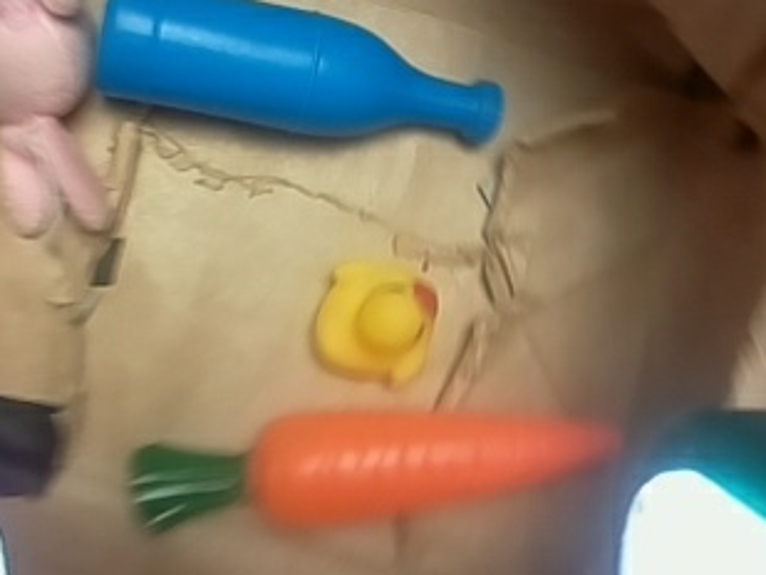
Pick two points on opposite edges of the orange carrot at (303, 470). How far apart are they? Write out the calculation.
True size ≈ 12.8 cm
Opposite edges: (132, 476), (605, 460)
Size in pixels = √((605 - 132)² + (476 - 460)²) = 473 px
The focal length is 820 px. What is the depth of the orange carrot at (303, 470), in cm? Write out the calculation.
Depth = focal length · true size / size in pixels = 820 · 12.8 / 473 = 22.2 cm
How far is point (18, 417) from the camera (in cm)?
22.0
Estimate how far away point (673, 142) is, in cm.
23.3
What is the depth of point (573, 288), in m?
0.234
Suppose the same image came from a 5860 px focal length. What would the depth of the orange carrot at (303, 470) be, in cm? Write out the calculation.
Depth = focal length · true size / size in pixels = 5860 · 12.8 / 473 = 158.6 cm
